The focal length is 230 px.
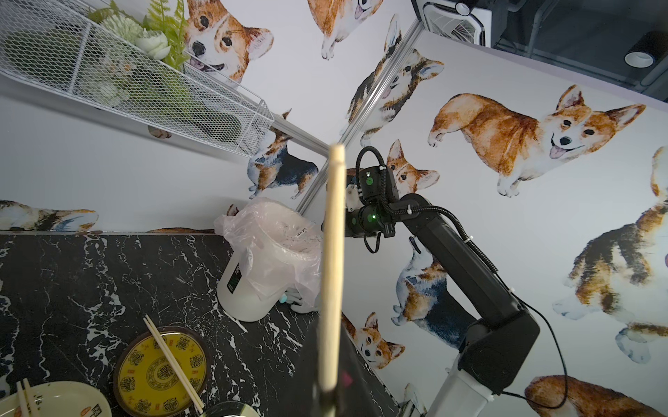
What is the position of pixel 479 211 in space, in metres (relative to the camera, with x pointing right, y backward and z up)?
(0.444, -0.679, -0.020)

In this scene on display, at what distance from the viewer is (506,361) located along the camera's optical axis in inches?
13.67

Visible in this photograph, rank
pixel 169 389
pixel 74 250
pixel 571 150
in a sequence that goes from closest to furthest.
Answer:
pixel 169 389, pixel 74 250, pixel 571 150

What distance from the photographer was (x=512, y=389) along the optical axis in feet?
1.924

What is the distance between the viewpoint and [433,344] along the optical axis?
0.702 meters

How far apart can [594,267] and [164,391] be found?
2.989ft

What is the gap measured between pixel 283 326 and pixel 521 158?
0.787 metres

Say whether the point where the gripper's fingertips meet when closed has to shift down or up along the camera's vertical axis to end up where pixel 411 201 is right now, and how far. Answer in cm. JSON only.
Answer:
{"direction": "up", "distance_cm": 5.4}

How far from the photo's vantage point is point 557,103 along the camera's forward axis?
0.608m

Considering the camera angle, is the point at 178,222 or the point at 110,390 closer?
the point at 110,390

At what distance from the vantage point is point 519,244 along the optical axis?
2.020ft

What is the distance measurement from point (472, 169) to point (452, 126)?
0.492 feet

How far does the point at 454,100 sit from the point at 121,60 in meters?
0.832

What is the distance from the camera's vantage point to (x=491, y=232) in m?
0.654

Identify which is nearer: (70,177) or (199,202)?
(70,177)

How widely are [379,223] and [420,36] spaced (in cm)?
74.7

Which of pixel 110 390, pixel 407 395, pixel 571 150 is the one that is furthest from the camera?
pixel 407 395

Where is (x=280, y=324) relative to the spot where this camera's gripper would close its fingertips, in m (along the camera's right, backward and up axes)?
(-0.130, -0.557, -0.266)

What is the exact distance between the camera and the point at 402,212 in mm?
429

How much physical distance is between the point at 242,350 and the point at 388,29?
97.2cm

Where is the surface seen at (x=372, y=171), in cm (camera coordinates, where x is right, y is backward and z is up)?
(9.2, -47.4, 6.2)

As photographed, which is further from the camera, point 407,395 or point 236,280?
point 407,395

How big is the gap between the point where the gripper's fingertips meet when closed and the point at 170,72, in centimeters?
45.0

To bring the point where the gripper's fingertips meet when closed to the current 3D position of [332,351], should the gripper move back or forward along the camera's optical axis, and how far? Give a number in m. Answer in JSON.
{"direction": "back", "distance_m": 0.027}

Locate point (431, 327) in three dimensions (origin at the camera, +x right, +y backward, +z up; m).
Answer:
(0.320, -0.711, -0.354)

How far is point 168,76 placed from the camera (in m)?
0.378

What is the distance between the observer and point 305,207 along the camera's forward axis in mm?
1039
